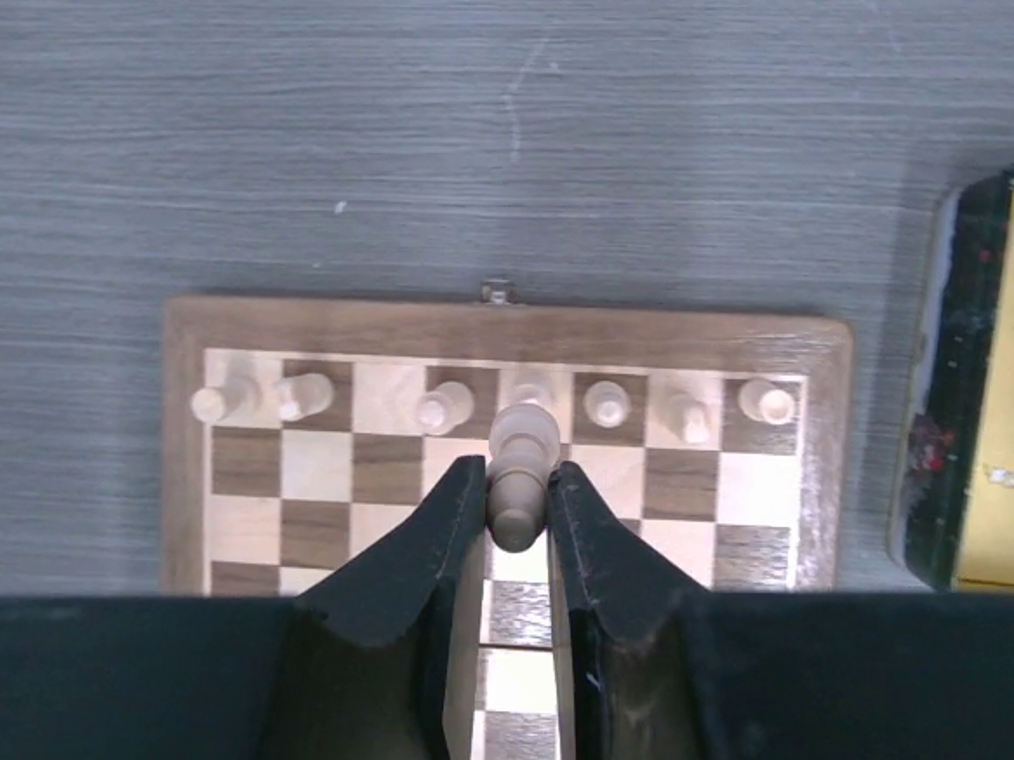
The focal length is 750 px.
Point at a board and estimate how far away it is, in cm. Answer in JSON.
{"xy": [305, 486], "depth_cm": 32.0}
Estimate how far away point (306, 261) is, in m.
0.338
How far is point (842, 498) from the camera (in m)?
0.308
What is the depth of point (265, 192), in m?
0.337
